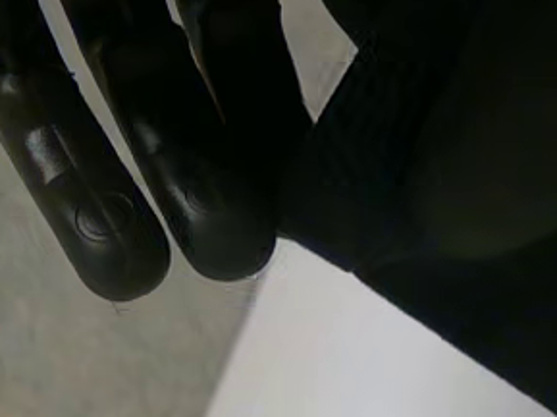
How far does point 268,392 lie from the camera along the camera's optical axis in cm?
52.6

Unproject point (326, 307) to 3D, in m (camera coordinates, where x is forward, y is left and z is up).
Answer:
(0.499, -0.032, -0.066)

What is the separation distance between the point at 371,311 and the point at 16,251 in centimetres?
28.2

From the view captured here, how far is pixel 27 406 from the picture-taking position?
1.890 ft

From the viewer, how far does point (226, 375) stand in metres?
0.61

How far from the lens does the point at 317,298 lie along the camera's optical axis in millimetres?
520

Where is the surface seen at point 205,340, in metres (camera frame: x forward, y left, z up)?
(0.617, 0.060, -0.109)

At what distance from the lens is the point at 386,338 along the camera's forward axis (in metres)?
0.41

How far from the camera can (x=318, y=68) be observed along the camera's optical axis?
2.118ft

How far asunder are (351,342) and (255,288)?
194mm

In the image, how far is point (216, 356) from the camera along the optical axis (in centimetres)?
62.0

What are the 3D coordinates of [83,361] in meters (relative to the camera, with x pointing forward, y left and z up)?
(0.588, 0.151, -0.120)

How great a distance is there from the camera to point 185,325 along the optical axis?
613mm

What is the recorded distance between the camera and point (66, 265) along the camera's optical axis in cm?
58.4

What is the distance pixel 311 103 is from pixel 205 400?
26.3 cm
